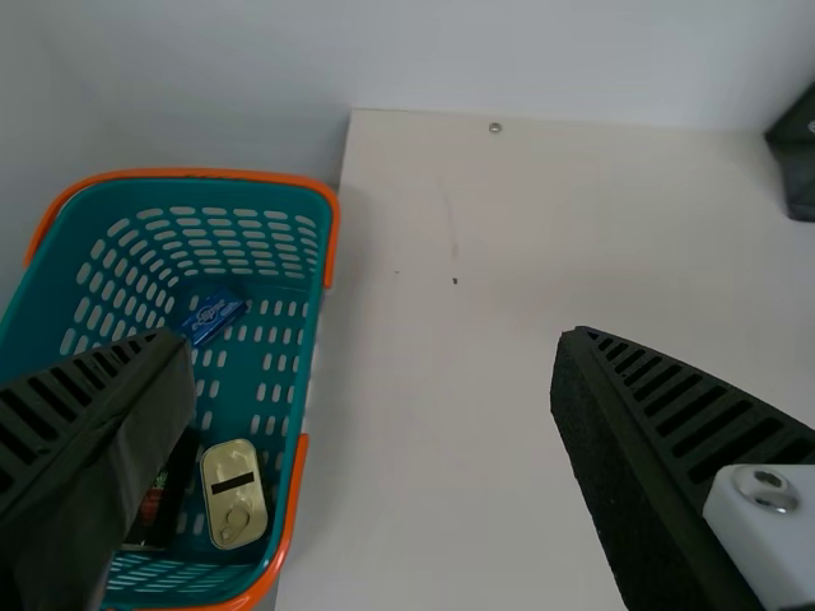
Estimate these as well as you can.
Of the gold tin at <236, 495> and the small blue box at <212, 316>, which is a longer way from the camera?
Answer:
Farther: the small blue box
